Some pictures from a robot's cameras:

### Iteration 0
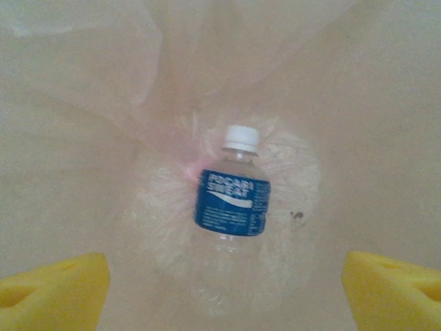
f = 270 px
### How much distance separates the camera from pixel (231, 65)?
That's 27.8cm.

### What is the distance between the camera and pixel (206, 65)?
27.9cm.


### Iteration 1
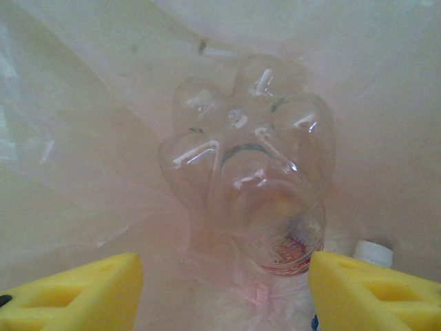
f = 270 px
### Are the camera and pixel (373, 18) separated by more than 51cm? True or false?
False.


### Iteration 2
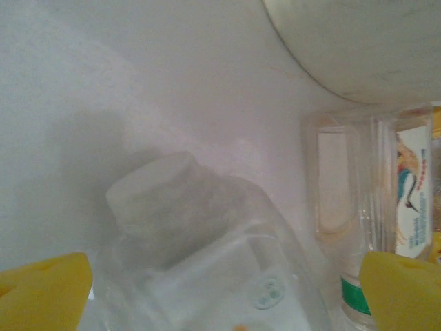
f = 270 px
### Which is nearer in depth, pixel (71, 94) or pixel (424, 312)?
Pixel (424, 312) is closer.

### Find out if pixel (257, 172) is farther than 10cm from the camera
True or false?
True.


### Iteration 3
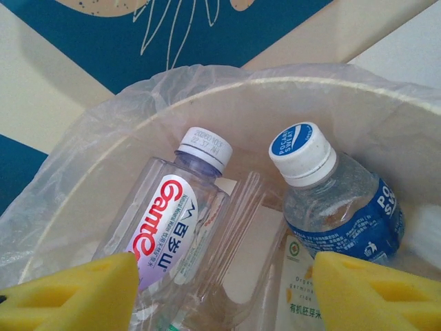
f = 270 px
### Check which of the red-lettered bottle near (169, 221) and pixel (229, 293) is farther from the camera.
Pixel (229, 293) is deeper.

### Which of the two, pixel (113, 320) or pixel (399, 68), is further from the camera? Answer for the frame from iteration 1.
Pixel (399, 68) is more distant.


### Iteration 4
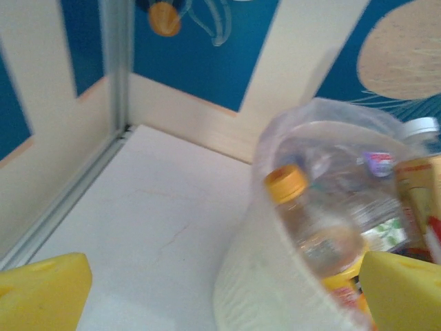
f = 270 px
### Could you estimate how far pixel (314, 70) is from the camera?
48.7cm or so.

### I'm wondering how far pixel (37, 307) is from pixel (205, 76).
My estimate is 53.0cm.

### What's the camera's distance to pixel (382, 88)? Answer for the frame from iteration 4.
Looks like 47.8cm.

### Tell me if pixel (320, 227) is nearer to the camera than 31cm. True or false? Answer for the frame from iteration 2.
True.

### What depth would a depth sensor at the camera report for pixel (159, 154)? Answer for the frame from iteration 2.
Depth: 14.6cm.

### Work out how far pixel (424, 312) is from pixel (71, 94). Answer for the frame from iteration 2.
They're about 15.0cm apart.

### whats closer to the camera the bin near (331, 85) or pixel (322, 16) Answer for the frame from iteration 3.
I'd say the bin near (331, 85).

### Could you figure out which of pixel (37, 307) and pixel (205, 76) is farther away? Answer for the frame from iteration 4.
That's pixel (205, 76).

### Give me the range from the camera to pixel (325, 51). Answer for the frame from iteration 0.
Maybe 27.5cm.

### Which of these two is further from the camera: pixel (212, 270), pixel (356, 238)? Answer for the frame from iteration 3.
I think pixel (212, 270).

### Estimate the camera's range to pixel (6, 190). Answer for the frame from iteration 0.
About 28.4cm from the camera.

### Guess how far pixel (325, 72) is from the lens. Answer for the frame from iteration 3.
I'd say 12.6cm.

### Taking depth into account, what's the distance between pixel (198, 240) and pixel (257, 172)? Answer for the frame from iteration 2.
Estimated: 6.8cm.

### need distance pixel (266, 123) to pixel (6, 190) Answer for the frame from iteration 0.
It's about 28.3cm.

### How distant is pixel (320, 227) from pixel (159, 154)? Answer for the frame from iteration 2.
Best guess: 13.1cm.

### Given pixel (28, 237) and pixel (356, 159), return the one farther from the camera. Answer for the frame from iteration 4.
That's pixel (28, 237).

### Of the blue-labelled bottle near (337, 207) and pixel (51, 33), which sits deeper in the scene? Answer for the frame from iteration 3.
Farther: pixel (51, 33)

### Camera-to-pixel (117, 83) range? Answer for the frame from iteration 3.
It's 31.8cm away.

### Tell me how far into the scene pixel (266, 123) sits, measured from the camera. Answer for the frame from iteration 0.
Its depth is about 28.0cm.

